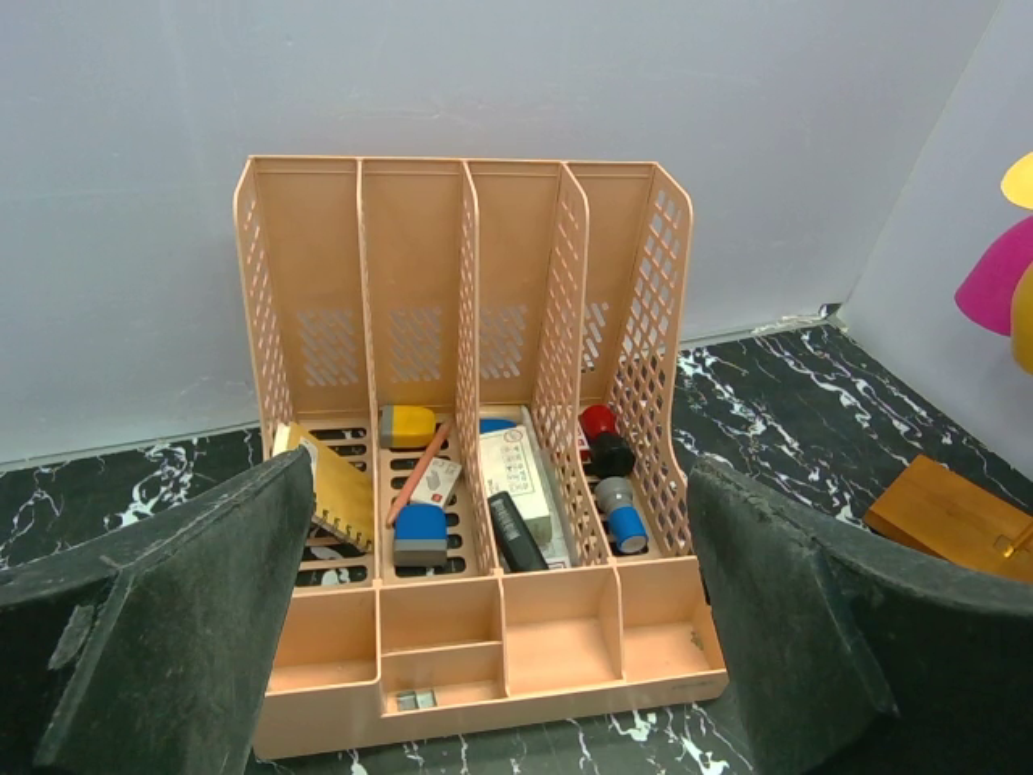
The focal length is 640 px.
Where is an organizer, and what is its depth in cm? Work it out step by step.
Position in the image: (472, 289)
Edge pixels: (470, 160), (491, 726)
Span in the image = √((491 − 470)² + (726 − 160)²) = 566 px
Real span ≈ 41.1 cm
Distance = focal length × real span ÷ span in the image = 640 × 41.1 ÷ 566 = 46.5 cm
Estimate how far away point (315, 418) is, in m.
0.625
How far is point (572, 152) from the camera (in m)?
0.622
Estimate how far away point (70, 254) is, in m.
0.512
